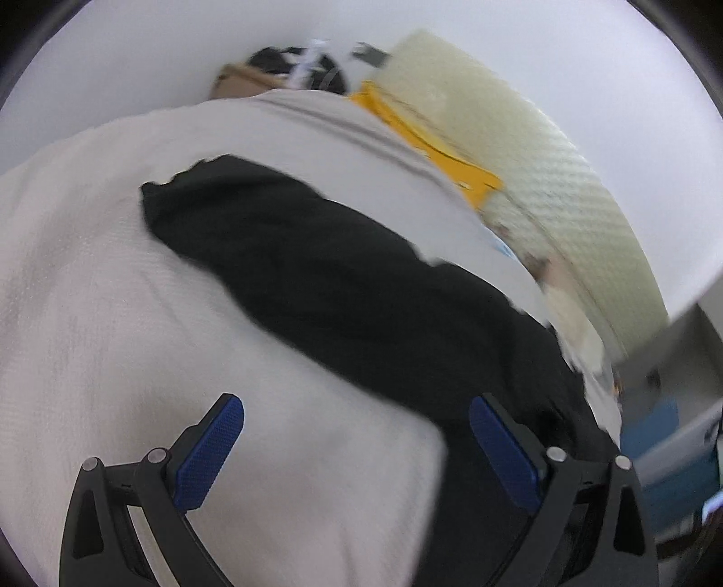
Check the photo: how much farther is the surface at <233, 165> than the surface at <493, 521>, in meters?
About 0.060 m.

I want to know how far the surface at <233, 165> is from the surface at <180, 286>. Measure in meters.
About 0.146 m.

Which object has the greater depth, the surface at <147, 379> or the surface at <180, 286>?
The surface at <180, 286>.

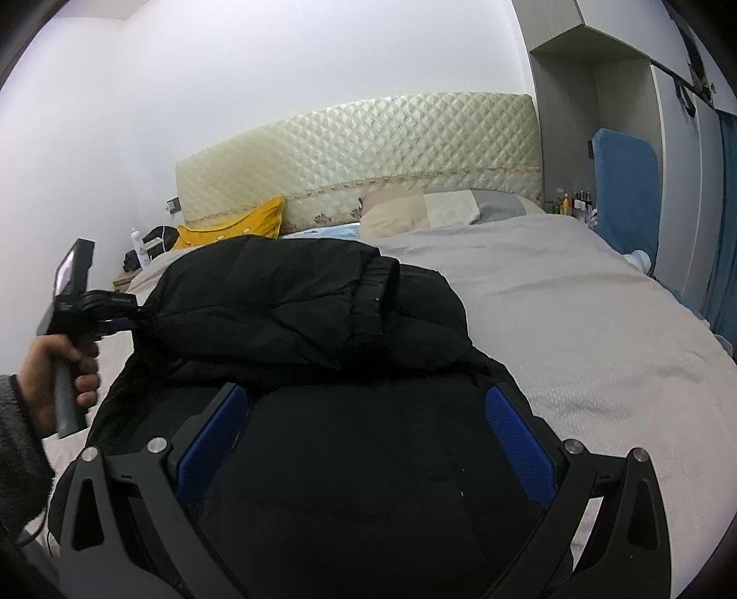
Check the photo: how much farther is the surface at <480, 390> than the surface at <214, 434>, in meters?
About 0.175 m.

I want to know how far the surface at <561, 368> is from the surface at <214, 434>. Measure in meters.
About 0.373 m.

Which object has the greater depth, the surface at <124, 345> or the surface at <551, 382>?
The surface at <124, 345>.

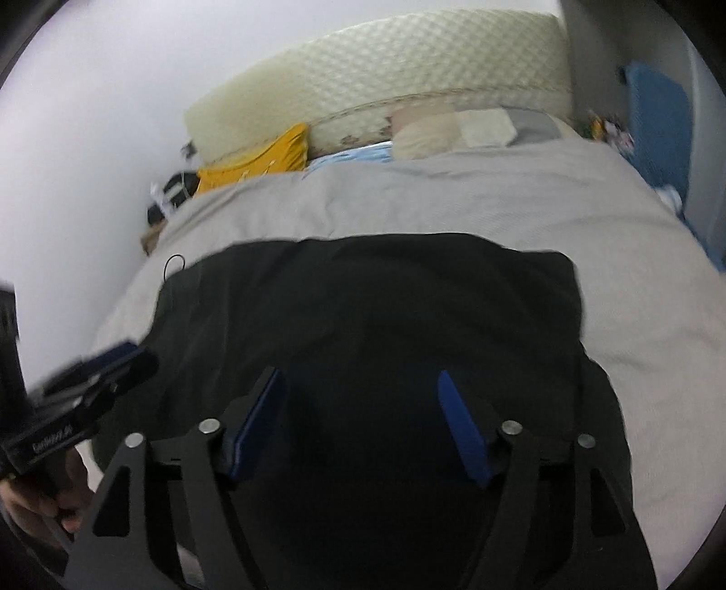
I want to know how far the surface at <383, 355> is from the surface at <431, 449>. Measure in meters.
About 0.066 m.

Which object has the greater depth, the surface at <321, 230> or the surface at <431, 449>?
The surface at <321, 230>.

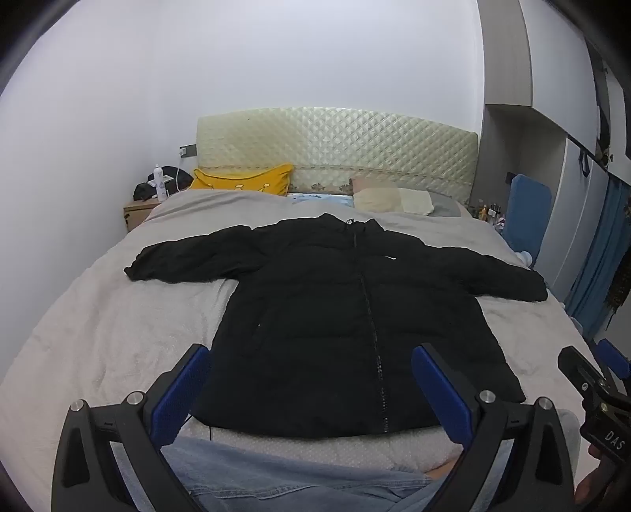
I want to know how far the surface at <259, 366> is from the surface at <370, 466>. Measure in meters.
About 0.238 m.

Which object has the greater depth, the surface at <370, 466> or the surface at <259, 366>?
The surface at <259, 366>.

